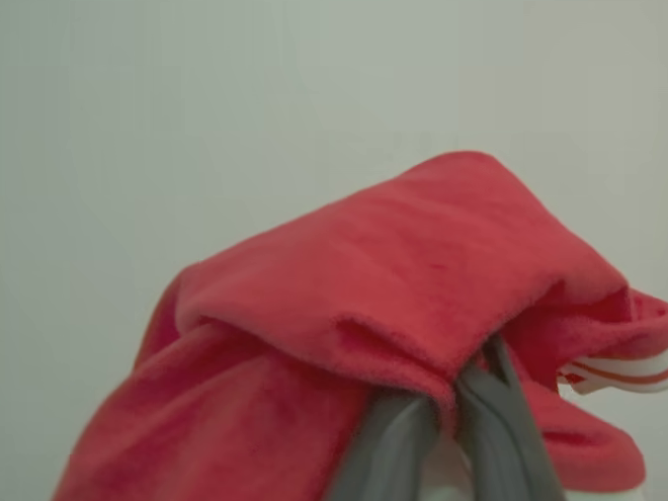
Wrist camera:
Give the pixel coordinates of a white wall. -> (113, 74)
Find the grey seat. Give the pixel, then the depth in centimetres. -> No grey seat in view.
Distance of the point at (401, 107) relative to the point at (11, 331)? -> Approx. 35.9cm.
